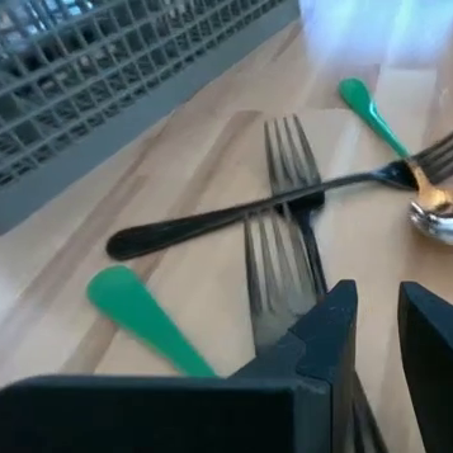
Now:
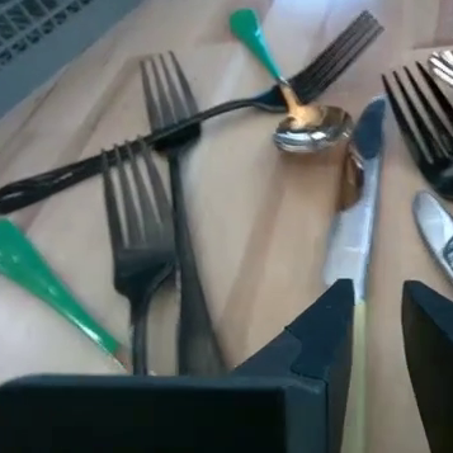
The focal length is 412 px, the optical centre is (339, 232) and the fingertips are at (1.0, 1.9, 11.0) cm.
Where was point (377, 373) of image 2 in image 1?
out of view
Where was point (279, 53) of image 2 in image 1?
[397, 128]
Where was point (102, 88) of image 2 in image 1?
[212, 139]
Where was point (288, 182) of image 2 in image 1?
[426, 267]
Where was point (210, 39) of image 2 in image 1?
[318, 104]
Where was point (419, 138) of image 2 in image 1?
out of view
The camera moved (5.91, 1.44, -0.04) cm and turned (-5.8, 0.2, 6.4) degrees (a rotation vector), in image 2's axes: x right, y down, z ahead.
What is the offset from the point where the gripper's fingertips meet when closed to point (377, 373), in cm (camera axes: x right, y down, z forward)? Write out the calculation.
In image 1: out of view, so can't triangulate
Depth by eye ~ 12.2 cm
Right of the camera = (x - centre x) * depth / focal length = (377 - 339) * 12.2 / 412 = 1.1 cm
Down from the camera = (y - centre y) * depth / focal length = (373 - 232) * 12.2 / 412 = 4.2 cm
Offset = (right, down, depth) - fingertips = (1.1, 4.2, 12.2) - (1.0, 1.9, 11.0) = (0.1, 2.3, 1.2) cm
Is that point where the fingertips would close? no
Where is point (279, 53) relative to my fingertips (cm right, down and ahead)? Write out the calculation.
In image 1: (397, 128)
Lens distortion: small
Without the rotation = (397, 128) rotated by (5.8, -0.2, -6.4) degrees = (383, 76)
Parallax in x = 383 - 279 = 104 px
Pixels from centre = 383 - 339 = 44 px
Depth = (focal length * move right - pixels from centre * move ahead) / parallax = (412 * 5.91 - 44 * (-0.04)) / 104 = (2434.92 - (-1.76)) / 104 = 2436.68 / 104 = 23.4 cm
Right of the camera = (x - centre x) * depth / focal length = (279 - 339) * 23.4 / 412 = -3.4 cm
Down from the camera = (y - centre y) * depth / focal length = (53 - 232) * 23.4 / 412 = -10.2 cm
Offset = (right, down, depth) - fingertips = (-3.4, -10.2, 23.4) - (1.0, 1.9, 11.0) = (-4.4, -12.1, 12.4) cm
Is that point where the fingertips would close? no
